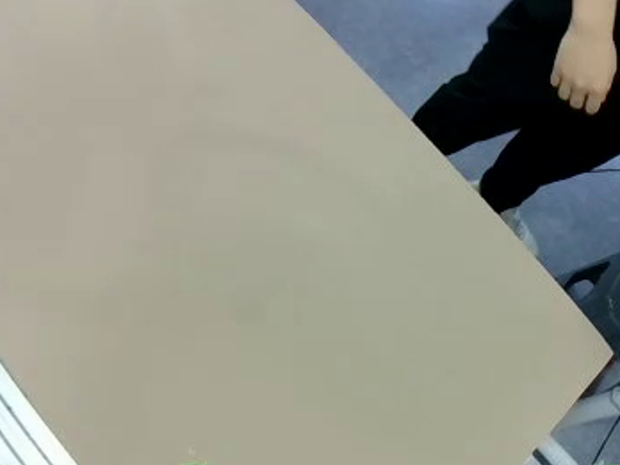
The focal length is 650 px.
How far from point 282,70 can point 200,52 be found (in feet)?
0.378

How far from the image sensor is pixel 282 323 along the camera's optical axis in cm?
73.1

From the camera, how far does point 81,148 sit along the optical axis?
773 mm

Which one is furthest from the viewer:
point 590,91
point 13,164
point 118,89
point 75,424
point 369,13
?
point 369,13

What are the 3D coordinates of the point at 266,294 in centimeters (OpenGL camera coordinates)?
(-5.1, -7.1, -74.2)

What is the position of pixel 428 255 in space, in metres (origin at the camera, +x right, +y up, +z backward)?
(0.148, -0.028, -0.799)

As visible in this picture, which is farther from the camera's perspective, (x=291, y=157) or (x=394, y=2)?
(x=394, y=2)

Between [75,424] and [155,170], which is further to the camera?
[155,170]

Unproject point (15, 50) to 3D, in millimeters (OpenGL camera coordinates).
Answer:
(-411, 259, -814)

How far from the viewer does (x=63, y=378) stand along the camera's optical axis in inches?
26.11

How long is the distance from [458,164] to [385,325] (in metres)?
1.286

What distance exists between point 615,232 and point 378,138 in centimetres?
145.3

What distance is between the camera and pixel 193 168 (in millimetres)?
789

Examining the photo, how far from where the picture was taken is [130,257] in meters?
0.730

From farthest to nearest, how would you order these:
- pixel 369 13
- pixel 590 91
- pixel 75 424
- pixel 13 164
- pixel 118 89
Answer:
pixel 369 13 > pixel 590 91 > pixel 118 89 > pixel 13 164 > pixel 75 424

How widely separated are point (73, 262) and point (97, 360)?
119 mm

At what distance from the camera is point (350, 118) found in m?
0.860

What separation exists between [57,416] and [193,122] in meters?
0.394

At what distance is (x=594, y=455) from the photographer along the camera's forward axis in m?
1.663

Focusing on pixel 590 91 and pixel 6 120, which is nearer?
pixel 6 120

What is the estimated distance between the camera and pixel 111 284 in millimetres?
714

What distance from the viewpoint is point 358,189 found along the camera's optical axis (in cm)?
81.8

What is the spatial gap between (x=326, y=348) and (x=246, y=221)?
0.586 feet
